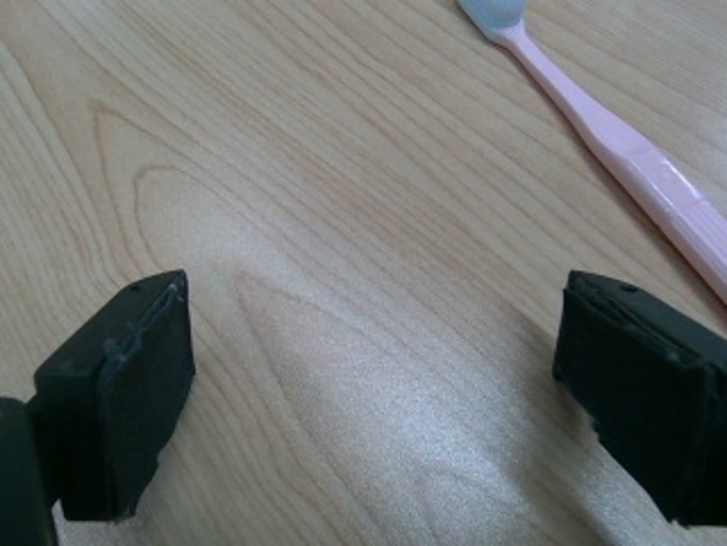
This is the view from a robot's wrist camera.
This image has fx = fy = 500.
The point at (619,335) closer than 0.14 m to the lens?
Yes
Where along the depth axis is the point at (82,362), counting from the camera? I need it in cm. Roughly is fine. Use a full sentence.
Along the camera's viewing axis, the point at (82,362) is 6 cm out.
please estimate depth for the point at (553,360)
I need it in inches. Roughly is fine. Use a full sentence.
From where the picture was taken, the point at (553,360) is about 4 in away.
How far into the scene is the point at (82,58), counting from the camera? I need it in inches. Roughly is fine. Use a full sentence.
The estimated depth of the point at (82,58) from the camera is 6 in.
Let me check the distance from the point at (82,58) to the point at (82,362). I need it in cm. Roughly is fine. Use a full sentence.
From the point at (82,58) to the point at (82,362) it is 13 cm.
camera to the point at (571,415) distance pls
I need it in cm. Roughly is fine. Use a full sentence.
Seen from the camera, the point at (571,415) lies at a depth of 10 cm.
